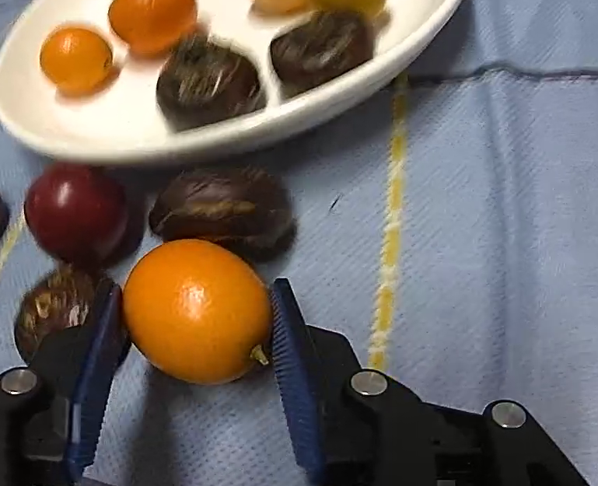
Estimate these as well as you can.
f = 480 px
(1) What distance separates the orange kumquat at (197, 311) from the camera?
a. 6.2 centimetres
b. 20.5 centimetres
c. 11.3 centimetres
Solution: c
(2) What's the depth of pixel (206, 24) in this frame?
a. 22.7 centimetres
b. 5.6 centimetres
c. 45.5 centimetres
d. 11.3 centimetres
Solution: a
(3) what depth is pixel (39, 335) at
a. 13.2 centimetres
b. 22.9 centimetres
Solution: a
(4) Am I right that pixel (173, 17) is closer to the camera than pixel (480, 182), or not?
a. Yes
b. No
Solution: b
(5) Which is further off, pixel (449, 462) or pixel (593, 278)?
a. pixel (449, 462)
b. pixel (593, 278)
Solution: b
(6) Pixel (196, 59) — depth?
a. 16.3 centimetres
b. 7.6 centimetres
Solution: a
